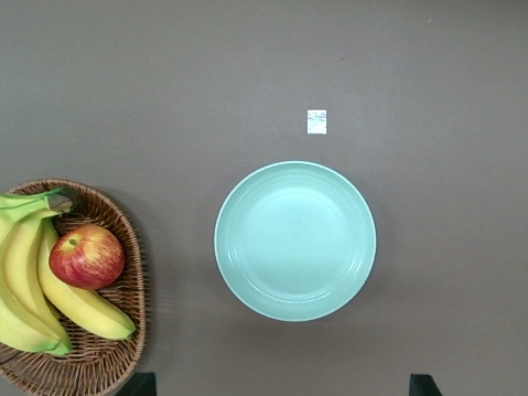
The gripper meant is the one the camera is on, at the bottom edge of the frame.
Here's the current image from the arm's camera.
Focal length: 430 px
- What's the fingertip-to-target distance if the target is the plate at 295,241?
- about 38.2 cm
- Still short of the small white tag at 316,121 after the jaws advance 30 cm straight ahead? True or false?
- true
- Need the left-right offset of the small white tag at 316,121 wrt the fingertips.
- right by 1.7 cm
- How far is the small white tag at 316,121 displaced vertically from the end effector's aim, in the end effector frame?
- up by 15.3 cm
